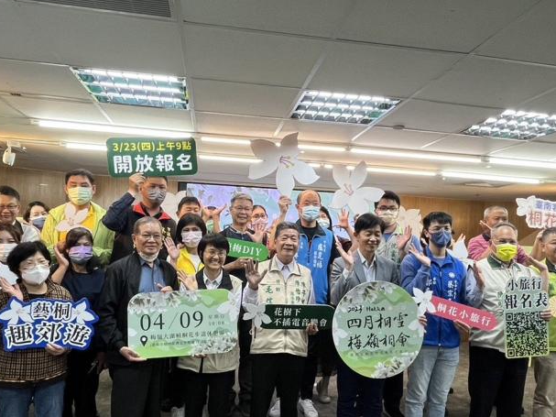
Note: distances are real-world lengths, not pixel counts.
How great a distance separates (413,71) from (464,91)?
55cm

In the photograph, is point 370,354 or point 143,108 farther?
point 143,108

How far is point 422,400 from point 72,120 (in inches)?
156

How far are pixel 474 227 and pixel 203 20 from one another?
810 cm

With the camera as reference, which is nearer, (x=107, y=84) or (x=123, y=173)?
(x=123, y=173)

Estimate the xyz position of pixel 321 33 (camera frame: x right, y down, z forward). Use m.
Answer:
(0.24, -0.95, 2.38)

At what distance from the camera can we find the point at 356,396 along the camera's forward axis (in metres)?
2.41

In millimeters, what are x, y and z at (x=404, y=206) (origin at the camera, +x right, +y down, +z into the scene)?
(2546, -17, 8444)

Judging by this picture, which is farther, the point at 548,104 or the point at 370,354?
the point at 548,104

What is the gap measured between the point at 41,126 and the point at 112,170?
2.31 meters

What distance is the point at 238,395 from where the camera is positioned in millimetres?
3120

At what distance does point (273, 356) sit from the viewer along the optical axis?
2.27 m

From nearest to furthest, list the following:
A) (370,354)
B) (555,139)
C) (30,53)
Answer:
(370,354), (30,53), (555,139)

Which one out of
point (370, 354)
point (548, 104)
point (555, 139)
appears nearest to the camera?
point (370, 354)

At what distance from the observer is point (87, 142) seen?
5.03 meters

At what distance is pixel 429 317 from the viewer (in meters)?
2.46

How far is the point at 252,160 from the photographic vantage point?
5.61 metres

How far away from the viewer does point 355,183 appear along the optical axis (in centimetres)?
256

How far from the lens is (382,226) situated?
2.52m

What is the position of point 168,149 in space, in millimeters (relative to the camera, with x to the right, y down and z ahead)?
(-662, -349, 2606)

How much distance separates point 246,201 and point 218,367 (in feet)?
3.73

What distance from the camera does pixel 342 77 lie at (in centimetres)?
295

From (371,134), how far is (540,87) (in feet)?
5.13
